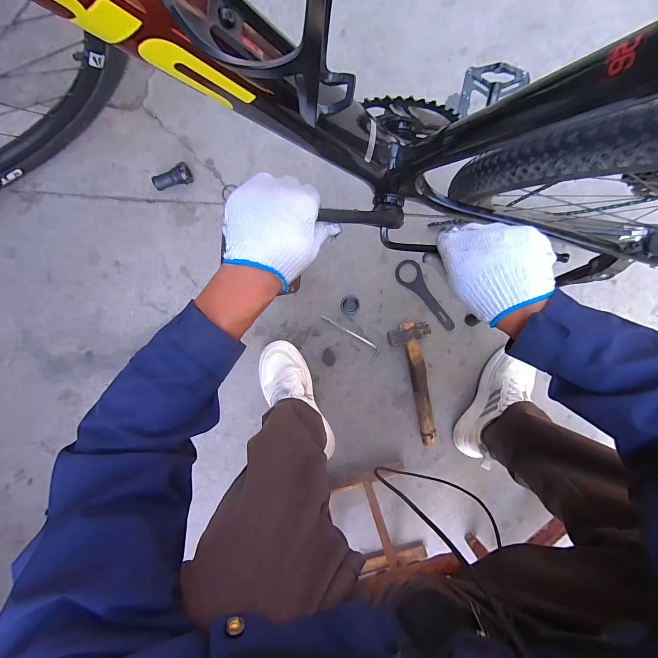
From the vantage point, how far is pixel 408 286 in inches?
28.17

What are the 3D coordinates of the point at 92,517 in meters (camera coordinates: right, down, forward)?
(-0.165, 0.132, 0.215)

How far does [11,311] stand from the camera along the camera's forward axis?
0.668m

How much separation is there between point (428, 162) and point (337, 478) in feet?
2.217

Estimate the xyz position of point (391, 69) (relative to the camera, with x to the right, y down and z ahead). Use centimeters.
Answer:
(13.8, -56.9, 67.6)

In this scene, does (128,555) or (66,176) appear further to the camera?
(66,176)

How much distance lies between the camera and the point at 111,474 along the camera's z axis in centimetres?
24.2

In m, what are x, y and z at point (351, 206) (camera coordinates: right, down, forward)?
(0.051, -0.278, 0.700)

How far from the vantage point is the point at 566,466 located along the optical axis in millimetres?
451

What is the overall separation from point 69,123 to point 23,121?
0.123 metres

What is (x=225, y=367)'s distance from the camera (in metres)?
0.314

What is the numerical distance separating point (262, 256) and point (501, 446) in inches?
22.88

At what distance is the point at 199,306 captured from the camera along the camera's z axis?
299mm

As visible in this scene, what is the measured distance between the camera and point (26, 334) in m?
0.677

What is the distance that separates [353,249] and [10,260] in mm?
751

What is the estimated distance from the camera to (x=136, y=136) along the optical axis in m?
0.650

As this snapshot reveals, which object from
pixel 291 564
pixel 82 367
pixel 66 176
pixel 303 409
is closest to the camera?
pixel 291 564

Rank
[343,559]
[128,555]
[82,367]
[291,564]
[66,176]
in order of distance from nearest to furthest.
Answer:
[128,555] < [291,564] < [343,559] < [66,176] < [82,367]

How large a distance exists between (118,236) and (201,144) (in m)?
0.266

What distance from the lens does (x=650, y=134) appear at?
0.223 meters

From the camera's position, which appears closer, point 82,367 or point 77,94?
point 77,94

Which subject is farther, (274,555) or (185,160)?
(185,160)

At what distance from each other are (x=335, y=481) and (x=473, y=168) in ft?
2.243
